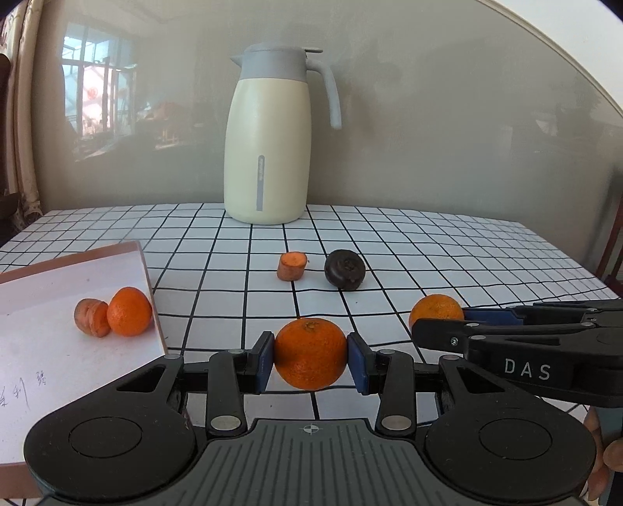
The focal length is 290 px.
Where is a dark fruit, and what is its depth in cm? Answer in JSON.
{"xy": [345, 267], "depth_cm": 28.4}
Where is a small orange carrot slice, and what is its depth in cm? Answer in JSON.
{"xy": [293, 262], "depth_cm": 28.8}
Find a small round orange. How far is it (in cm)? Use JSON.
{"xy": [128, 313], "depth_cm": 18.1}
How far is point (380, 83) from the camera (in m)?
0.46
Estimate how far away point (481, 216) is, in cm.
62.3
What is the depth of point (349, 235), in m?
0.42
